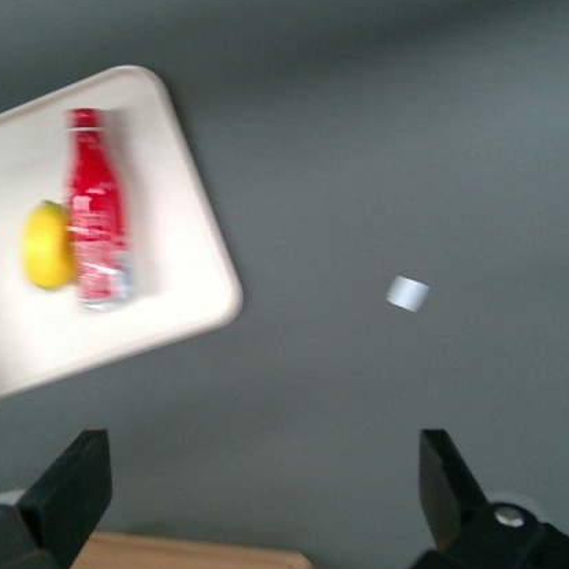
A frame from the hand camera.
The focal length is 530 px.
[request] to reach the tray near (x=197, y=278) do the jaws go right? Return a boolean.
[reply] false
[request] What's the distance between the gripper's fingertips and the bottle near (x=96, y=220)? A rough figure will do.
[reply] 0.39 m
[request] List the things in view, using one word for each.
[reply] Tray, bottle, lemon, square, wood, gripper
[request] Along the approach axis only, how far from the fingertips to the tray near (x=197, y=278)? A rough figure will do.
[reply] 0.38 m
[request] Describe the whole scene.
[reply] A pale tray holding a red bottle and a yellow, lemon-like fruit sits on a plain grey surface. A small white square piece lies on its own to the right. Two black gripper fingers show at the bottom, with the edge of a wooden-looking item between them.
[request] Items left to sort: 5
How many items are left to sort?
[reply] There are 5 items left to sort.
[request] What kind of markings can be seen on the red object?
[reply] It has white, blurry markings on its red surface.
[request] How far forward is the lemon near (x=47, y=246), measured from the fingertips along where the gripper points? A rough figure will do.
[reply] 0.34 m
